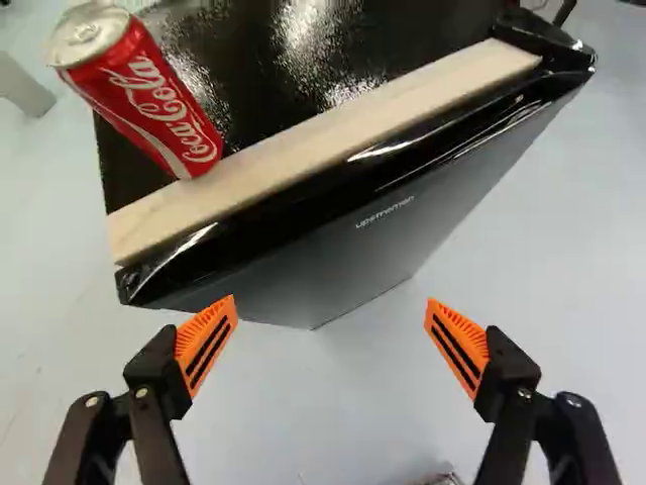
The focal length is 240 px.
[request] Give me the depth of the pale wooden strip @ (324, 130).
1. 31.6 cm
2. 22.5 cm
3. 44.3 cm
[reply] 2. 22.5 cm
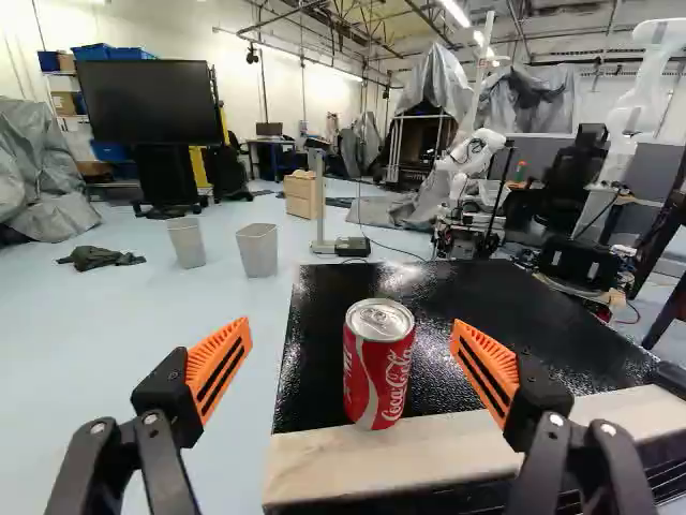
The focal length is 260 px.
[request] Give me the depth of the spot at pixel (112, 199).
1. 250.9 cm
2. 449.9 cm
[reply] 2. 449.9 cm
